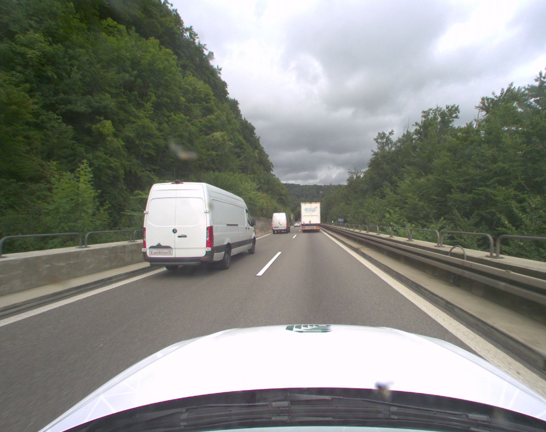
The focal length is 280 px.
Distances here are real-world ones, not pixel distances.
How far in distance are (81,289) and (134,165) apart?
2212 cm

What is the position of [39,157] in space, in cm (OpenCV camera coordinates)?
(-1290, -322, 1716)

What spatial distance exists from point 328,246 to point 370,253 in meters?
5.28

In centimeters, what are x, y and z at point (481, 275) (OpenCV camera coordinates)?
(351, 99, 422)

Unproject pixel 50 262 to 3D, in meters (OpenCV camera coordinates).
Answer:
(-4.93, 1.03, 6.83)

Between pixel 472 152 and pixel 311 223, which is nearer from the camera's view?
pixel 472 152

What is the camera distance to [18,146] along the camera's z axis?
14410 millimetres

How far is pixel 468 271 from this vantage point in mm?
4641

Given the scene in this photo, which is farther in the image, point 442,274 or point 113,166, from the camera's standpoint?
point 113,166

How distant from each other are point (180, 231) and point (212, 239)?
119 centimetres

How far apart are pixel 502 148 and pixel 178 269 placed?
840 inches

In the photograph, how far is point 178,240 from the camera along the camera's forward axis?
6.58 meters

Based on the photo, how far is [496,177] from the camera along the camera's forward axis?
55.2 feet

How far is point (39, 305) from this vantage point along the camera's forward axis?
570cm

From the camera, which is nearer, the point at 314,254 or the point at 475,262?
the point at 475,262

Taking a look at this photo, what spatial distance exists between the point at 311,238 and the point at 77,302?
19.4 metres

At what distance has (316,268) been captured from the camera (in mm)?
8596

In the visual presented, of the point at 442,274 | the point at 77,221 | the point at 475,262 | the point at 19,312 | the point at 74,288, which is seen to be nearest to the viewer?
the point at 475,262

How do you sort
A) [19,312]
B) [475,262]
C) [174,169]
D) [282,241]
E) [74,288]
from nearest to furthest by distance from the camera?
[475,262] < [19,312] < [74,288] < [282,241] < [174,169]

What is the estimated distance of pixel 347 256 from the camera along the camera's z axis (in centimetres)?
1137

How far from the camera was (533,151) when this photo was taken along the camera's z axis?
47.7ft

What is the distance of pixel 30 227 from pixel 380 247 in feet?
49.1

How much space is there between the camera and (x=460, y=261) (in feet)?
16.0
